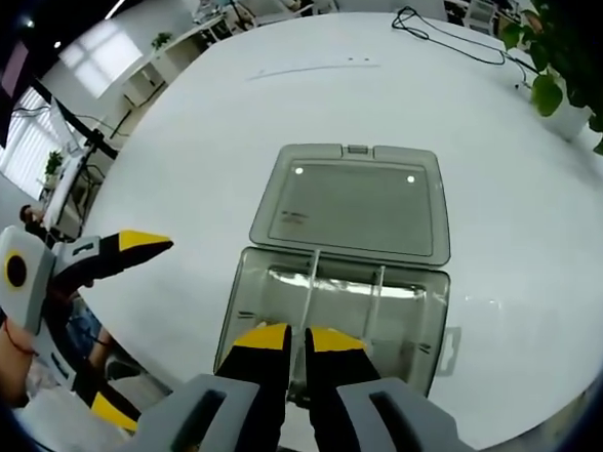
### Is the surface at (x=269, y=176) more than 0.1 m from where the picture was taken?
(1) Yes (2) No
1

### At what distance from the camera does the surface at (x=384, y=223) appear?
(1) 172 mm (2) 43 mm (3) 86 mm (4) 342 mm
1

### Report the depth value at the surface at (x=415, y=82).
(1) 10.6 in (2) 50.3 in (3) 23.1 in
1

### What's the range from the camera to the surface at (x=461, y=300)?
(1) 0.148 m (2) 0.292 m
1

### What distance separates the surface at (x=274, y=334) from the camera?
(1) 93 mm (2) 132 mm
1

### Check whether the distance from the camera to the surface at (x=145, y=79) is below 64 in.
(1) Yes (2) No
2

